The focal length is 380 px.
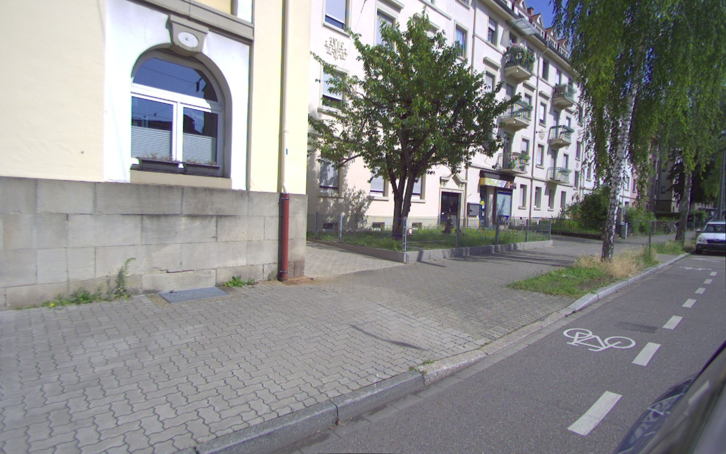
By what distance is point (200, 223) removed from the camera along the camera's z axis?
584 centimetres

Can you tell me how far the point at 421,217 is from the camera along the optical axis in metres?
19.5

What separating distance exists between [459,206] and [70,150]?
2008 cm

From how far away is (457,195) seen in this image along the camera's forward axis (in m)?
22.4

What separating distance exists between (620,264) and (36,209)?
11.5 m

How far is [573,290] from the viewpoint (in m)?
7.26

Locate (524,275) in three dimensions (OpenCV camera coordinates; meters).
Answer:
(3.81, 1.16, 8.59)

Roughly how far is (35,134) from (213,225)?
239cm

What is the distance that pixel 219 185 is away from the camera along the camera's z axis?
6168mm

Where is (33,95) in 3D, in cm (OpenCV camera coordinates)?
(-388, -145, 448)

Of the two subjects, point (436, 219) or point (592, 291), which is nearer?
point (592, 291)

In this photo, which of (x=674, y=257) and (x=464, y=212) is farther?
(x=464, y=212)

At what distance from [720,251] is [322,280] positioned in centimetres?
2091

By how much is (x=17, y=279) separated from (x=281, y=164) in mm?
3926

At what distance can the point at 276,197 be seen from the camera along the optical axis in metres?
6.72

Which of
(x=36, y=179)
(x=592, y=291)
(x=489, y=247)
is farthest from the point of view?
(x=489, y=247)

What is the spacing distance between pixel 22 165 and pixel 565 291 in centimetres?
868

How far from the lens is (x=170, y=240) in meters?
5.56

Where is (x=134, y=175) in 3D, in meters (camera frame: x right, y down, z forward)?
(-3.16, -0.64, 5.32)

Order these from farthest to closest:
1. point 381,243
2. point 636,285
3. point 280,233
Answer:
1. point 381,243
2. point 636,285
3. point 280,233

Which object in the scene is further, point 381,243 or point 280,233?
point 381,243

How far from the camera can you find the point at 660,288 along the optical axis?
27.3 feet

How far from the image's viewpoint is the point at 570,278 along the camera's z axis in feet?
27.3
